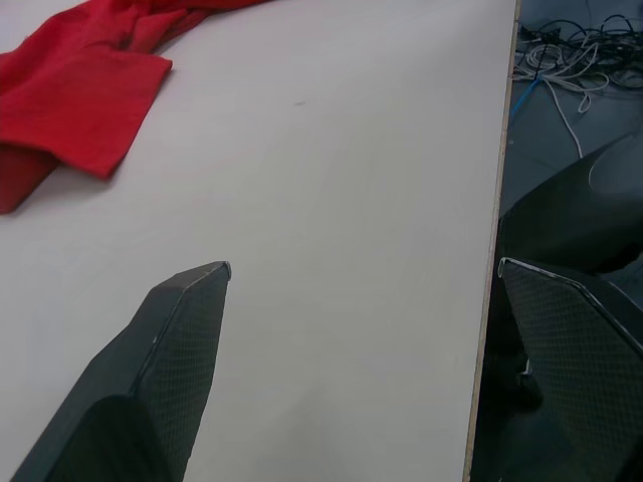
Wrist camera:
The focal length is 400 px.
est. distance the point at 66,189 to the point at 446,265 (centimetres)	22
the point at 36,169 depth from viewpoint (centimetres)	23
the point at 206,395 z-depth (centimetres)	8
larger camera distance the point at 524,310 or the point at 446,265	point at 446,265
